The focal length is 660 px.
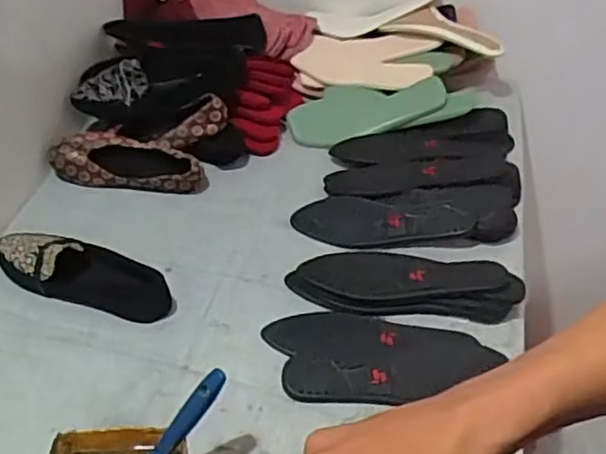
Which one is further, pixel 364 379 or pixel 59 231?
pixel 59 231

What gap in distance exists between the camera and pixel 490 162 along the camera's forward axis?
99.5 cm

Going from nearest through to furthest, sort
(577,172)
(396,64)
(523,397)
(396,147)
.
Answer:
(523,397) < (396,147) < (396,64) < (577,172)

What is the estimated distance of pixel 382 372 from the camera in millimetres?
731

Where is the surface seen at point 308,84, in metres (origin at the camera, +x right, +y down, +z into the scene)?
(0.008, -0.243, 1.139)

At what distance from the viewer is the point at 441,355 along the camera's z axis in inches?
29.40

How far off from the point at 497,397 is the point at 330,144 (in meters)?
0.73

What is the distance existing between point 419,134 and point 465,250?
9.25 inches

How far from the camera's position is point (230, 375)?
2.422 ft

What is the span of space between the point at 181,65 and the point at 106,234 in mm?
307

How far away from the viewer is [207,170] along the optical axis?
3.325ft

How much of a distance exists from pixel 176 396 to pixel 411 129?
22.44 inches

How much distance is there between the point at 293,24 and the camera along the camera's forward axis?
3.824 ft

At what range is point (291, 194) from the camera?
0.97m

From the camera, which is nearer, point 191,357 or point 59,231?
point 191,357

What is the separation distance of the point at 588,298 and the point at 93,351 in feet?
3.85

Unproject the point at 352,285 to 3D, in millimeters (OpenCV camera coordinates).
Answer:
(60, 72, 816)

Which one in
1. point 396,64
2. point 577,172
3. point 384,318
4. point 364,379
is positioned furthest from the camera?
point 577,172

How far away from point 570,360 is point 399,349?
385 millimetres

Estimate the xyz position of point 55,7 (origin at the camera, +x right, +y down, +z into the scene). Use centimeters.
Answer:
(-52.5, -46.5, 137.0)

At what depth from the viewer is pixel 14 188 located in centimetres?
93.7

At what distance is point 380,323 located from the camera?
0.80 m

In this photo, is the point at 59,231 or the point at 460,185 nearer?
the point at 59,231
